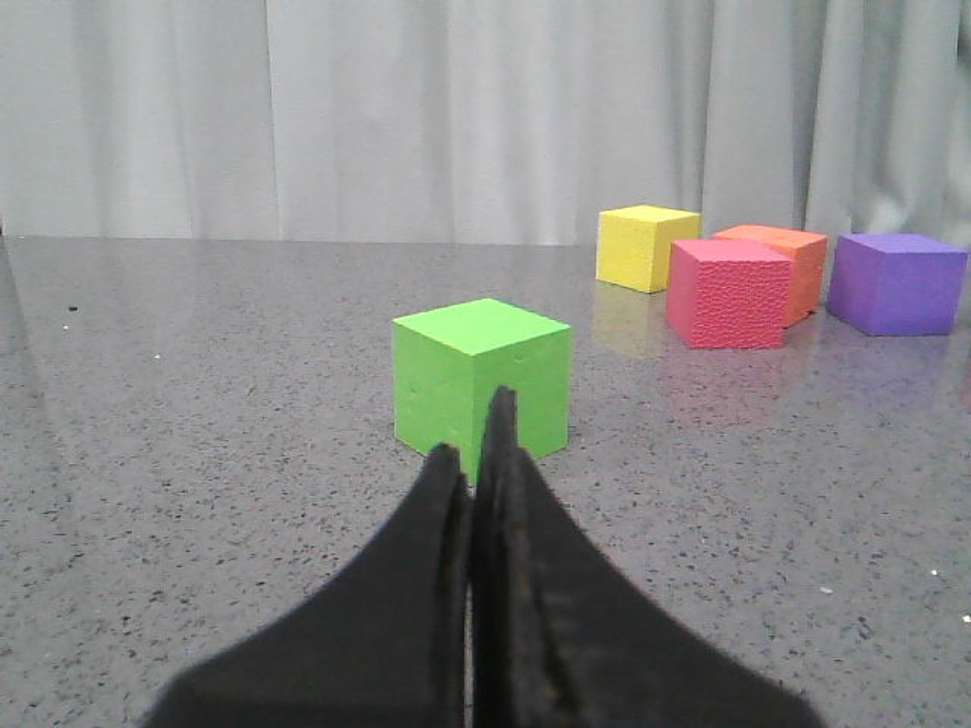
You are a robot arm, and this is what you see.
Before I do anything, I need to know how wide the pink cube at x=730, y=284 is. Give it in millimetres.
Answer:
About 79 millimetres.
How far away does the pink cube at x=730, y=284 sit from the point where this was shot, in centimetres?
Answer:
About 47 centimetres.
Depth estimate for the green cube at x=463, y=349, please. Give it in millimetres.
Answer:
About 307 millimetres.
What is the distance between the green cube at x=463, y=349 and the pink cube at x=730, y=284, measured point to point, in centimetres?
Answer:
About 24 centimetres.
